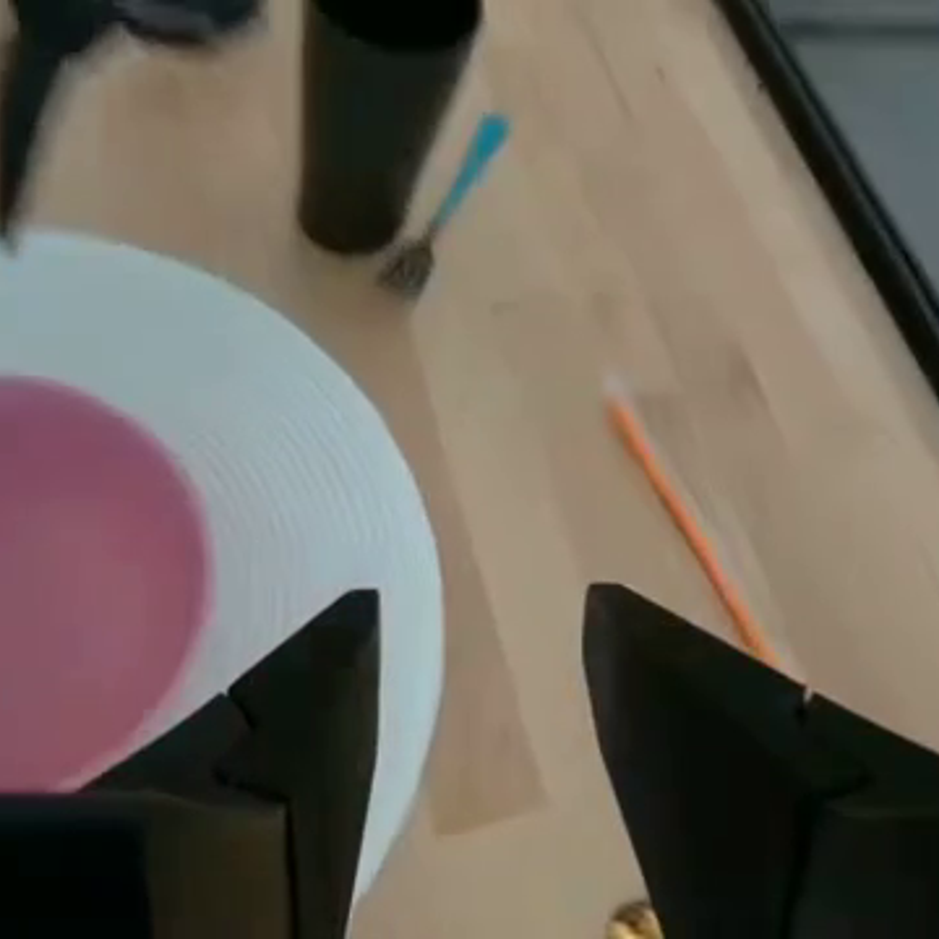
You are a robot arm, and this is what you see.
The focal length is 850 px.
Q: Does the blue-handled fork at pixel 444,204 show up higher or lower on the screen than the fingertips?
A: higher
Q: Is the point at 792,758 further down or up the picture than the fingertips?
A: down
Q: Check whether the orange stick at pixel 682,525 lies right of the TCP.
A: yes
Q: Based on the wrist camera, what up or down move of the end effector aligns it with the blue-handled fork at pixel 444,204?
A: up by 0.031 meters
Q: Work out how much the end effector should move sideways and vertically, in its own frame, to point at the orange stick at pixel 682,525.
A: right by 0.128 meters, down by 0.111 meters
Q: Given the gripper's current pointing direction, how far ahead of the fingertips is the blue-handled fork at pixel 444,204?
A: about 0.396 meters
